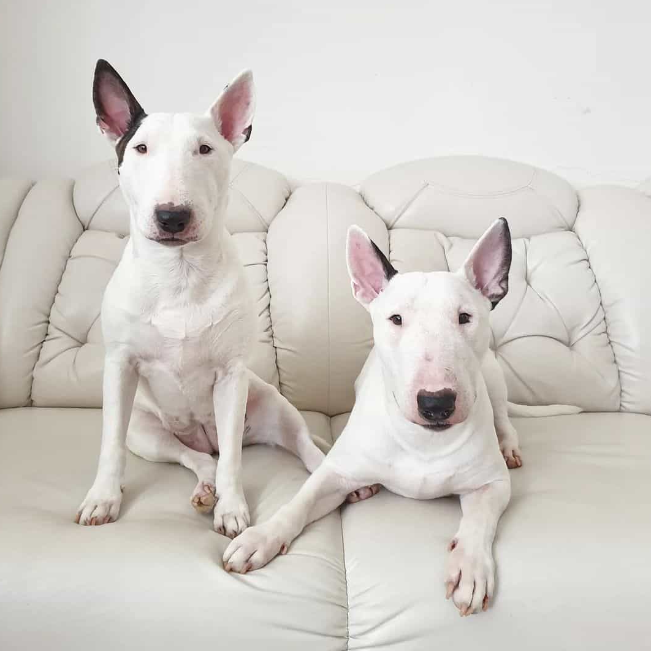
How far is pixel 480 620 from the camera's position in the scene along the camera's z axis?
3.07ft

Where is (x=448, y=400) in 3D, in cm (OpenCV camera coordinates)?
(20, 12, 93)

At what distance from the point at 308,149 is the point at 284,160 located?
103mm

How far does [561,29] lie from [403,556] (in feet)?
7.07

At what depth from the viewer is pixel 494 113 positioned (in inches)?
90.6

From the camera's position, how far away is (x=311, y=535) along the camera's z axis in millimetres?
1121

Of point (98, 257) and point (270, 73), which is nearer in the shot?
point (98, 257)

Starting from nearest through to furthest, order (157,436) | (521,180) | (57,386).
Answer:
(157,436) → (57,386) → (521,180)

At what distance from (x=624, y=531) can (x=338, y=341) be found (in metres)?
0.99

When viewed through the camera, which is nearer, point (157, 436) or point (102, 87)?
point (102, 87)

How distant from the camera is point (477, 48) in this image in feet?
7.40

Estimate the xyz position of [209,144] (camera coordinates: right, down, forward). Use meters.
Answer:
(-0.23, -0.36, 1.12)

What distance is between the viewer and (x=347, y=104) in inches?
89.5

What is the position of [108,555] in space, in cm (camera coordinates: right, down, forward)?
(-37, 39, 96)

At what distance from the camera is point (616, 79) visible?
90.2 inches

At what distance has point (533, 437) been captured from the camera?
60.4 inches

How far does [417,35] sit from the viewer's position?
223cm

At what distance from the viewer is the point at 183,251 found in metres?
1.19

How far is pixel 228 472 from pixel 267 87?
1.63 meters

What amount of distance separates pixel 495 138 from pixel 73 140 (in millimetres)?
1694

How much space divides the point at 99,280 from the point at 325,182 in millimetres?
887

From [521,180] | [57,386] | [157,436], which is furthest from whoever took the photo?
[521,180]

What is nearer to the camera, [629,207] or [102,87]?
[102,87]
